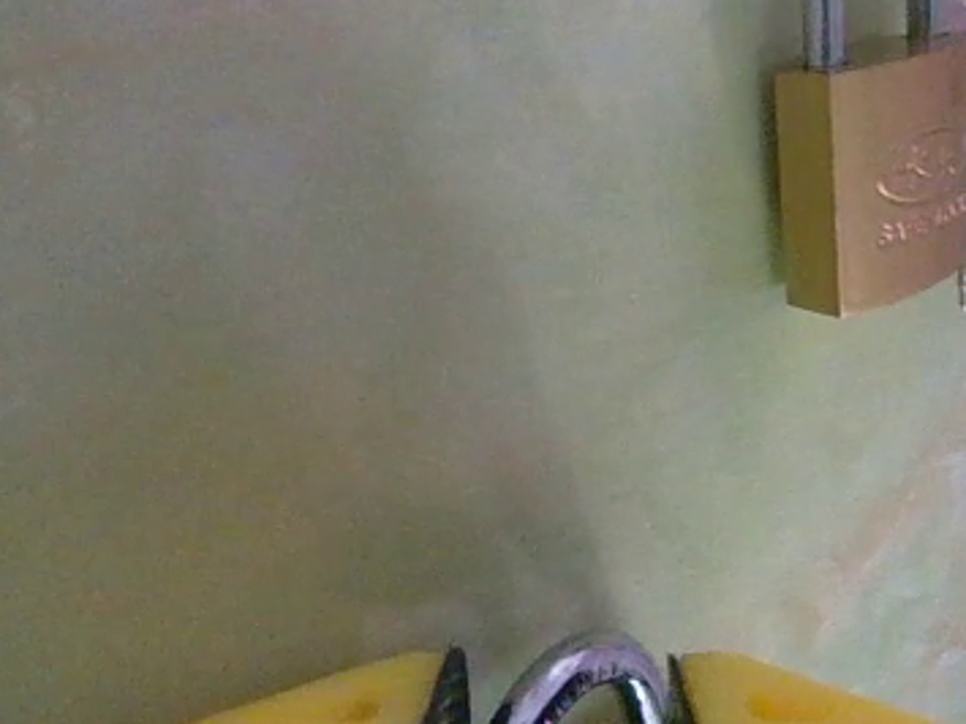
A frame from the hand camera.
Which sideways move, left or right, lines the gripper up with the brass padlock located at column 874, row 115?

Right

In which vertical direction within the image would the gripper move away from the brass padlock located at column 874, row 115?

Down

